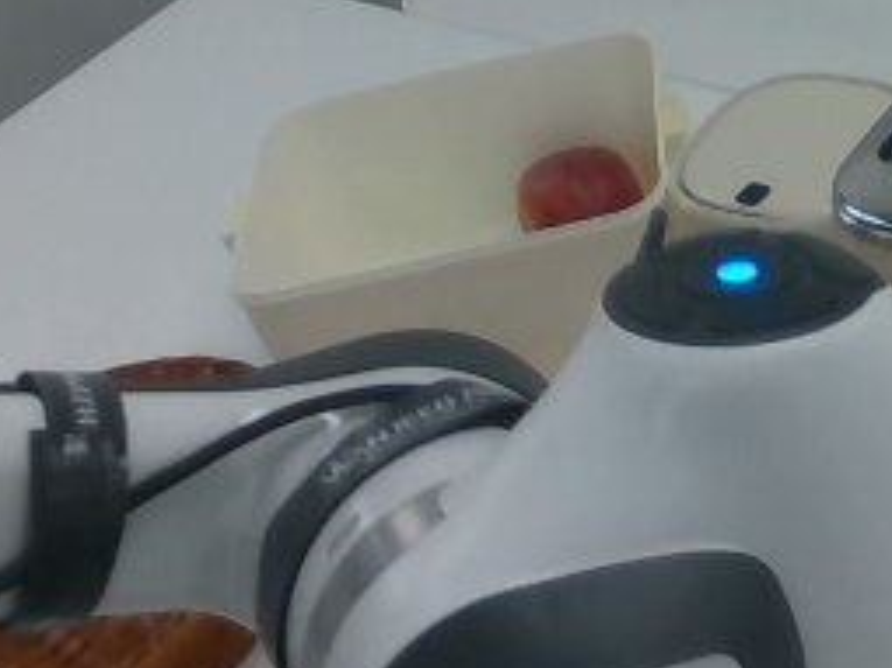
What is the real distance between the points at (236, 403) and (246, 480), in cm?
2.1
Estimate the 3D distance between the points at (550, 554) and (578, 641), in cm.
2.2
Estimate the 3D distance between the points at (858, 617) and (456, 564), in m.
0.100
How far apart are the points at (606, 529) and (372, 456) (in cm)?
8.5
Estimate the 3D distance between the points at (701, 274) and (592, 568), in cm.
7.8
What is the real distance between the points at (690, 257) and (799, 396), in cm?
5.6
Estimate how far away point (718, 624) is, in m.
0.496
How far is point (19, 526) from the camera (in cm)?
54.1
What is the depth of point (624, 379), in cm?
50.7
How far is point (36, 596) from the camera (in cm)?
55.1
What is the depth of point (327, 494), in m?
0.549
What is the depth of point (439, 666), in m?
0.484
